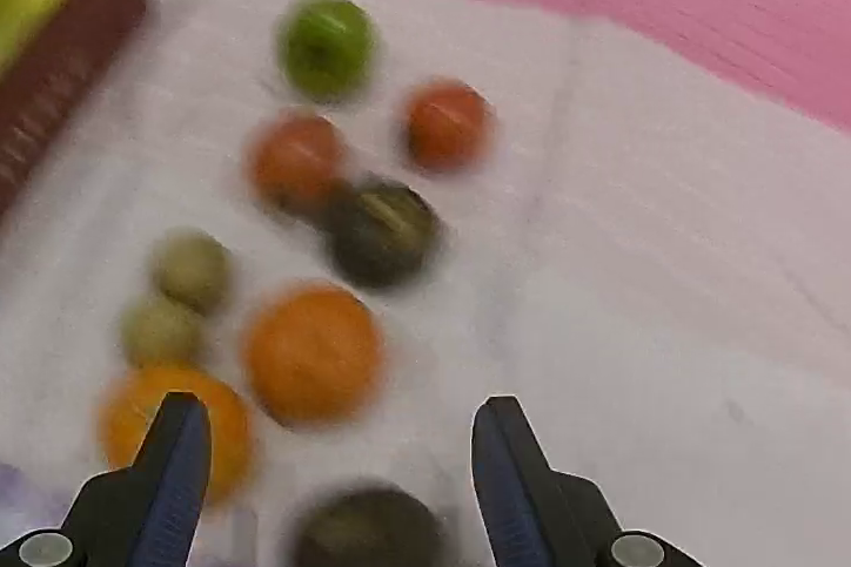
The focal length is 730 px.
Q: With one ping from a sonar on the camera, would it pick up the echo off the green tomato at (323, 35) after the one off the dark wrinkled fruit at (369, 549)?
A: Yes.
Q: Suppose a radar at the camera lens pinged once. Would the echo off the green tomato at (323, 35) arrive before the echo off the dark wrinkled fruit at (369, 549)?
A: No.
Q: If y counts upward from the bottom of the image, does max(y of the dark wrinkled fruit at (369, 549), y of the orange at (310, 349)) equal the y of the dark wrinkled fruit at (369, 549)?
A: No.
